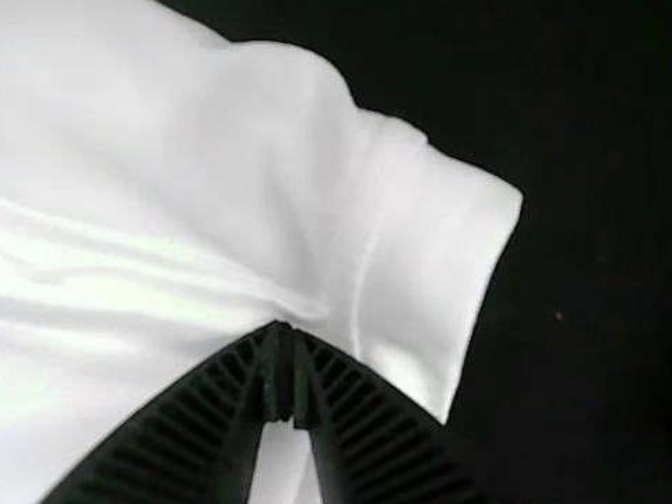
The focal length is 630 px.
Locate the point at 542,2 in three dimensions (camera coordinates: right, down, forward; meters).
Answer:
(0.035, -0.042, 0.108)

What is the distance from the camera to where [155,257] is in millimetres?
128

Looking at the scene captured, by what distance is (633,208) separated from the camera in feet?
0.393

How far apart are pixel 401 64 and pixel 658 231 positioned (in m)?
0.057

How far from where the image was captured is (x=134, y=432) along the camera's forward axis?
9.6cm

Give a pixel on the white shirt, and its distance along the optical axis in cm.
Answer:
[83, 239], 12.6 cm

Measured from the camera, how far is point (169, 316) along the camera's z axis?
13.0cm

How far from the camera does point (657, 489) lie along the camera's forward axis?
14.3 centimetres

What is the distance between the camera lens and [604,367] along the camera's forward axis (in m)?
0.132

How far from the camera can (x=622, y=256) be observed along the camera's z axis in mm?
123

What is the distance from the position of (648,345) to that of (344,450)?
7.1 cm

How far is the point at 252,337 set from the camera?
0.124m

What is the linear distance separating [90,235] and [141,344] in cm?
2.5

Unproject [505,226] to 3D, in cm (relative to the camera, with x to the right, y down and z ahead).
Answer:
(3.2, -0.5, 12.3)

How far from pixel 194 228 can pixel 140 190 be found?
13 mm

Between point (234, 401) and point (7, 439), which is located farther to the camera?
point (7, 439)
